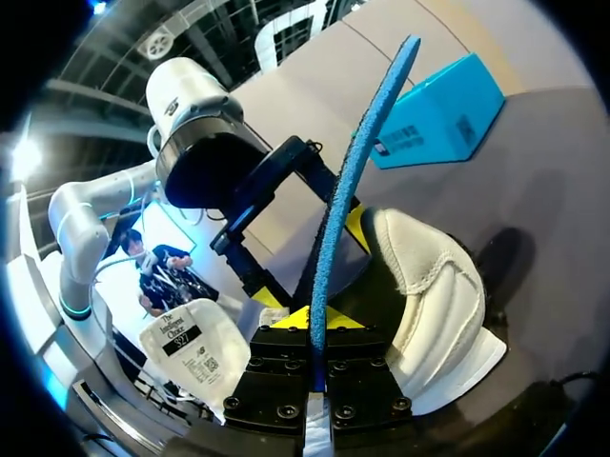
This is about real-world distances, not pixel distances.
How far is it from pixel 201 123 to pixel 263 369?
5.36 inches

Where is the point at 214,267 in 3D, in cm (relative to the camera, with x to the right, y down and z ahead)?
(-99.9, 31.8, 173.9)

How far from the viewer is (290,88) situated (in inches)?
56.38

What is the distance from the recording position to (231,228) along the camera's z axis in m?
0.170

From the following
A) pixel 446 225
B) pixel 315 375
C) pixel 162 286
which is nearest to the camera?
pixel 315 375

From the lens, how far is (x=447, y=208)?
0.228 m

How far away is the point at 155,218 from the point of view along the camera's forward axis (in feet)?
4.857

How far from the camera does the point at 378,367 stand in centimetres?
6.1

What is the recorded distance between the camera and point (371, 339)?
0.245 feet

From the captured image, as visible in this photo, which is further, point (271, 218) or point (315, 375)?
point (271, 218)

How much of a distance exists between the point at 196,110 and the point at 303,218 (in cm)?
159.2

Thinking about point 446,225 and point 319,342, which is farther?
point 446,225

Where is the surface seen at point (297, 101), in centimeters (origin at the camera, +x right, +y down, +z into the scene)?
(-17.9, -115.6, 146.4)

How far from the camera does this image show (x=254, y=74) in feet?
12.145

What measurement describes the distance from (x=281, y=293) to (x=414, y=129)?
358mm

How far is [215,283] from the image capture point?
173.4cm

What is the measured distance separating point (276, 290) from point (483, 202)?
25.0 cm

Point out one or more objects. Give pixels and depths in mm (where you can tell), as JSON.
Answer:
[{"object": "white shoe", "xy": [430, 286]}, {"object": "black insole", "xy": [354, 170], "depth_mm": 71}]
